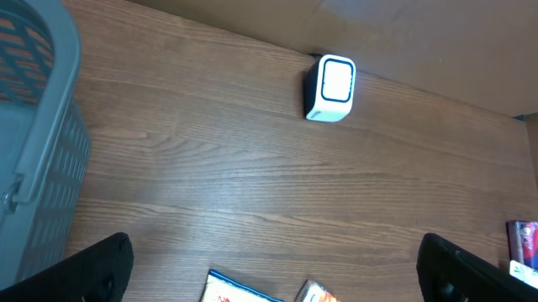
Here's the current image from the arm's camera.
the white barcode scanner at pixel (329, 80) breadth: 10.3 centimeters
the basket at pixel (44, 130) / the white barcode scanner at pixel (329, 80) distance: 47.5 centimeters
the white barcode scanner at pixel (329, 80) z distance from camera: 55.4 centimeters
